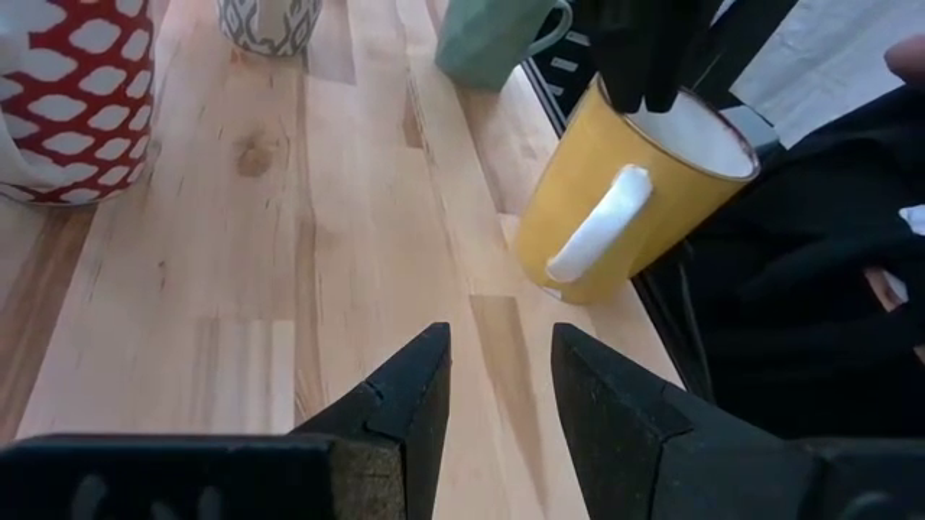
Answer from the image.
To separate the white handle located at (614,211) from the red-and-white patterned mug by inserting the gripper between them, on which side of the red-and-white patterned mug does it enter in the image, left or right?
right
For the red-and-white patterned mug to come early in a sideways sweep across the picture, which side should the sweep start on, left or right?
left
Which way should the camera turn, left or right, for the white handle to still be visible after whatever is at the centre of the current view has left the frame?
right
